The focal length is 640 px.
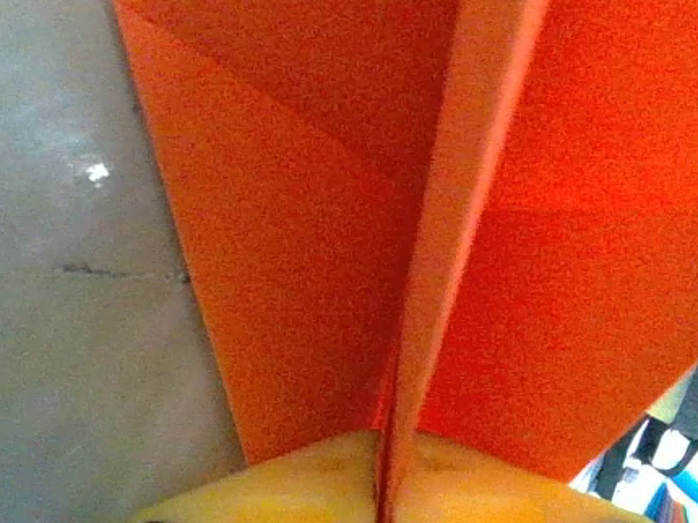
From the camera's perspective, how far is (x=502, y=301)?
0.06 metres

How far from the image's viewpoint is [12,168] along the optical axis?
0.05 metres

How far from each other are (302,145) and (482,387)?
3.3 cm

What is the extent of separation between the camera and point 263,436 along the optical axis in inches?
3.16

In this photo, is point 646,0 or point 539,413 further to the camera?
point 539,413

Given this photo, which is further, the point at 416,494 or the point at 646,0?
the point at 416,494

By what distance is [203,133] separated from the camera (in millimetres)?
54

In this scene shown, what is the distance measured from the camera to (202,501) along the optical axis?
0.07 m

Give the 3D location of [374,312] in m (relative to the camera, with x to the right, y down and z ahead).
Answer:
(0.003, 0.005, 0.068)

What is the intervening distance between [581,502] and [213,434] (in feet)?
0.14

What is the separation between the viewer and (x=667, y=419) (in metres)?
0.08

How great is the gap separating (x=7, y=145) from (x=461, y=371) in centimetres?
4.7

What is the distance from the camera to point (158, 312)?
6.4cm

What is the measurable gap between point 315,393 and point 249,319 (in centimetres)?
1.4

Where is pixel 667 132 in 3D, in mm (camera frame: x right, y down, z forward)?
(26, -11, 51)

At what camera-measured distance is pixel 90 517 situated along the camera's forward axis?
7.0 cm

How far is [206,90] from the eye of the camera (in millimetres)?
52

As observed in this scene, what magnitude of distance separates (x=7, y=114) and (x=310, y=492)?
4.8 cm

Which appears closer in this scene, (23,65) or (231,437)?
(23,65)

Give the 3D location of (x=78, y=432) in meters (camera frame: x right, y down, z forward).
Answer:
(-0.026, 0.016, 0.063)
